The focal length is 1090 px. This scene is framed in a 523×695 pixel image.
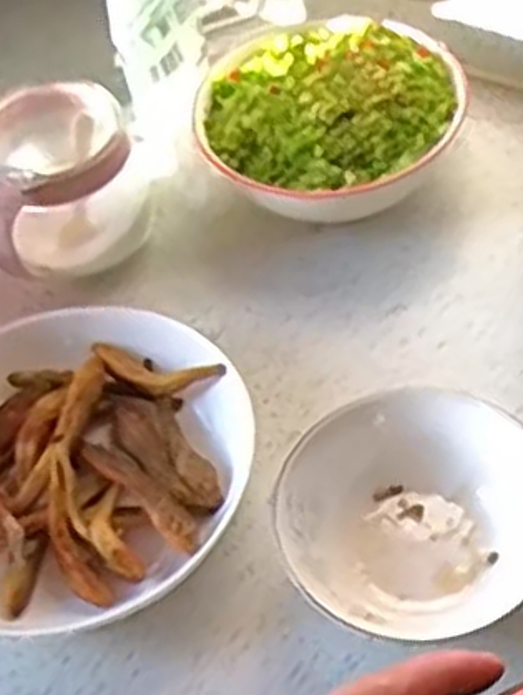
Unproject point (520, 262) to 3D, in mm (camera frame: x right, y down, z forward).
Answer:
(161, -53, 663)

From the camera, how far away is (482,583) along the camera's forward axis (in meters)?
0.526

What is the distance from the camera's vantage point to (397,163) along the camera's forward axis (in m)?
0.657

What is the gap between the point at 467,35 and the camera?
75.6 cm

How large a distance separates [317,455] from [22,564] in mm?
158

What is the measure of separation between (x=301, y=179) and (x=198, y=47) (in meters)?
0.176

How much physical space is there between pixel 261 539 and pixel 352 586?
6.2 cm

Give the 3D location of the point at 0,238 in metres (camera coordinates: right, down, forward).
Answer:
(-0.145, -0.062, 0.631)

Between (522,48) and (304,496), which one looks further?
(522,48)

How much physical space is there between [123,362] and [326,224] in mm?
168

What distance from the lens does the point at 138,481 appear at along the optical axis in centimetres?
57.9

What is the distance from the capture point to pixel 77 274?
2.264ft

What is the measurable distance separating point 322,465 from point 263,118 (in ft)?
0.786

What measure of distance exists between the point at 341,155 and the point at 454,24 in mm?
174

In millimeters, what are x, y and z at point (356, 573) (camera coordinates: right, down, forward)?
(47, 111, 535)

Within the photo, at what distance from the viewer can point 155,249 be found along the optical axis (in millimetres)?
705

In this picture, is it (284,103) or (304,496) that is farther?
(284,103)

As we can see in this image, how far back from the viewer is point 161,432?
60.3cm

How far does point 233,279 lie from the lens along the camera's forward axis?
69.5 centimetres

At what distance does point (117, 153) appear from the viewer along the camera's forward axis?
2.120 ft
